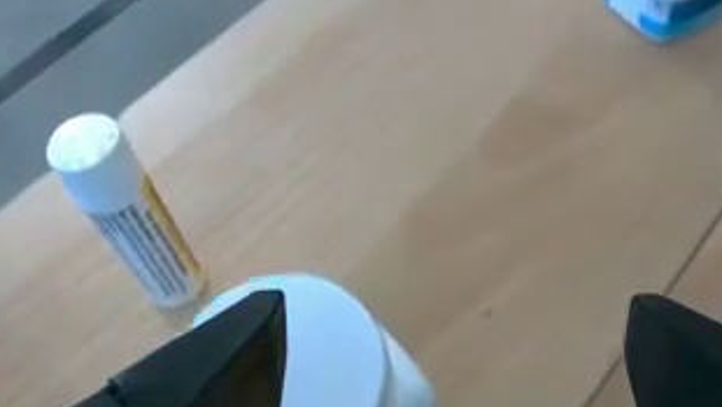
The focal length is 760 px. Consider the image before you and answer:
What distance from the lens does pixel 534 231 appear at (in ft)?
0.779

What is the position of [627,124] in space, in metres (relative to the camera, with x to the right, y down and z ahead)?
(0.093, -0.027, 0.256)

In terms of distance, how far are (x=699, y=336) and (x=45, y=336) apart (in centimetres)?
20.8

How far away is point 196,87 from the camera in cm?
29.4

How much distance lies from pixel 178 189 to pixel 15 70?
68.32 inches

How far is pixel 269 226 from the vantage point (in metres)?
0.252

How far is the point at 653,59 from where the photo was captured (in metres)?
0.271

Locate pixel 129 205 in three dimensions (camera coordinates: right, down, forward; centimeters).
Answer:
(-5.9, 0.1, 19.7)

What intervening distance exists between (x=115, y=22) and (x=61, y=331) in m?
1.762

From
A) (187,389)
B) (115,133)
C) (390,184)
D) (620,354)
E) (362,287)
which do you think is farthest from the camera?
(390,184)

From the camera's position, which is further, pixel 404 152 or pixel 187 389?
pixel 404 152

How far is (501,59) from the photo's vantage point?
0.280m

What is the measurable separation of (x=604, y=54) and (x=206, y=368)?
0.234 meters

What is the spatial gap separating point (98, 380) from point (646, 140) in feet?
0.627

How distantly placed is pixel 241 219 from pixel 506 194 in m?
0.089

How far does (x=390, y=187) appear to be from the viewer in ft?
0.835

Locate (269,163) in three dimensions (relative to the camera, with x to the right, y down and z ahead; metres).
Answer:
(-0.032, -0.014, 0.267)

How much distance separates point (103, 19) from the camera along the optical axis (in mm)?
1873

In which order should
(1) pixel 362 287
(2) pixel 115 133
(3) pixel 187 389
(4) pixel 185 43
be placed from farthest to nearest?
(4) pixel 185 43, (1) pixel 362 287, (2) pixel 115 133, (3) pixel 187 389

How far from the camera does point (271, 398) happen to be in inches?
3.81

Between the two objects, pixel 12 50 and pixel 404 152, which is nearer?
pixel 404 152

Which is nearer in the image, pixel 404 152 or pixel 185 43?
pixel 404 152

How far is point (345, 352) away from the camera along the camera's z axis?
0.133 meters
